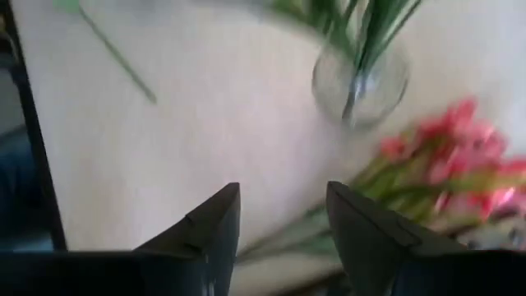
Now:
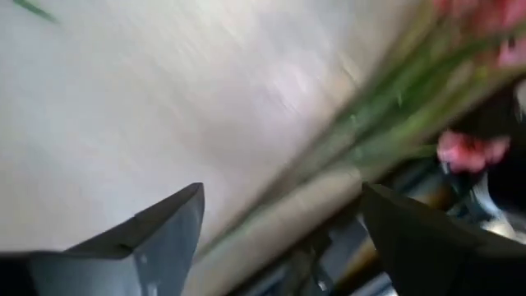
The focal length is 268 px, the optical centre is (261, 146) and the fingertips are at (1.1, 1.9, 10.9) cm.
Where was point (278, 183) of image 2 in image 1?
[253, 249]
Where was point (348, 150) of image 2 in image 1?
[310, 241]
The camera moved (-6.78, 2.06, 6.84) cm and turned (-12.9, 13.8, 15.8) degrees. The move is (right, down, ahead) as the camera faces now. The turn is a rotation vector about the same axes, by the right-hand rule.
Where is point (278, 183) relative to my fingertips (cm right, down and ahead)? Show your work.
In image 1: (253, 249)
Lens distortion: small
Without the rotation = (253, 249) rotated by (12.9, -13.8, -15.8) degrees = (209, 193)
Disparity in x = 209 - 278 = -69 px
Pixels from centre = 209 - 261 = -52 px
Depth = (focal length * move right - pixels from centre * move ahead) / disparity = (268 * (-6.78) - (-52) * 6.84) / (-69) = (-1817.04 - (-355.68)) / (-69) = -1461.36 / (-69) = 21.2 cm
Right of the camera = (x - centre x) * depth / focal length = (278 - 261) * 21.2 / 268 = 1.3 cm
Down from the camera = (y - centre y) * depth / focal length = (183 - 146) * 21.2 / 268 = 2.9 cm
From the fingertips = (right, down, depth) - fingertips = (1.3, 2.9, 21.2) - (1.1, 1.9, 10.9) = (0.2, 1.0, 10.3) cm
Is that point where the fingertips would close? no
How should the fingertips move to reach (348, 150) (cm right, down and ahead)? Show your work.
In image 1: (310, 241)
Lens distortion: small
Without the rotation = (310, 241) rotated by (12.9, -13.8, -15.8) degrees = (259, 169)
Disparity in x = 259 - 348 = -89 px
Pixels from centre = 259 - 261 = -2 px
Depth = (focal length * move right - pixels from centre * move ahead) / disparity = (268 * (-6.78) - (-2) * 6.84) / (-89) = (-1817.04 - (-13.68)) / (-89) = -1803.36 / (-89) = 20.3 cm
Right of the camera = (x - centre x) * depth / focal length = (348 - 261) * 20.3 / 268 = 6.6 cm
Down from the camera = (y - centre y) * depth / focal length = (150 - 146) * 20.3 / 268 = 0.3 cm
From the fingertips = (right, down, depth) - fingertips = (6.6, 0.3, 20.3) - (1.1, 1.9, 10.9) = (5.5, -1.6, 9.4) cm
Is that point where the fingertips would close? no
